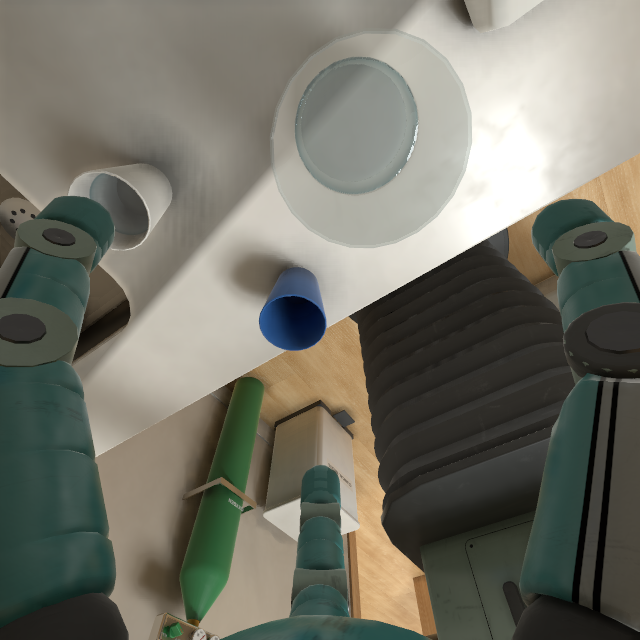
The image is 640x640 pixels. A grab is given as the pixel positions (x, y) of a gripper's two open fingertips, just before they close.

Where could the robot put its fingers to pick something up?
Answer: [[252, 301], [336, 312]]

